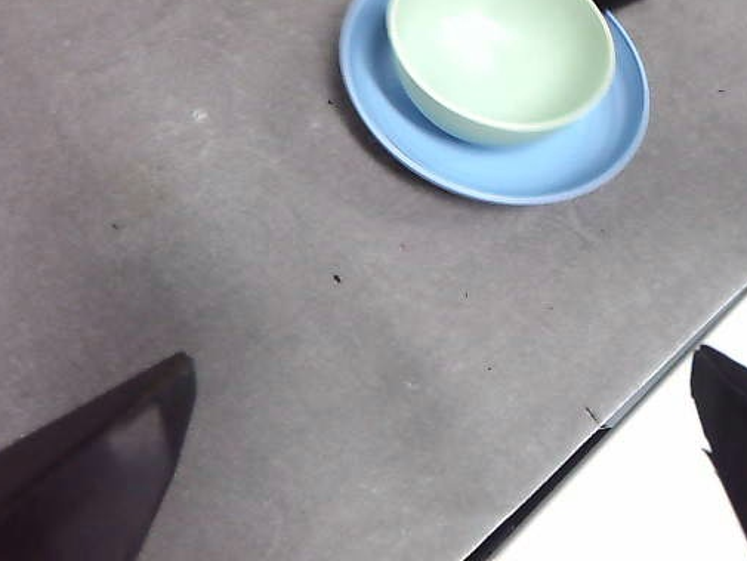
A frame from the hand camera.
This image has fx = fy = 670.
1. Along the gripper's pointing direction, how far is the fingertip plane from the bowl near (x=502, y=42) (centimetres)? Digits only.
38.4
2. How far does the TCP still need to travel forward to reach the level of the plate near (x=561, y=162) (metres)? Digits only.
0.309
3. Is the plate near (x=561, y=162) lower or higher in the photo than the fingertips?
Higher
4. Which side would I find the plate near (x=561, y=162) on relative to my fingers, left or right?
right
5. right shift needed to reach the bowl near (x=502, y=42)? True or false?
True
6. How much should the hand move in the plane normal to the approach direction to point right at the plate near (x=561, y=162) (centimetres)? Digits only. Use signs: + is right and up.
[7.3, -5.3]
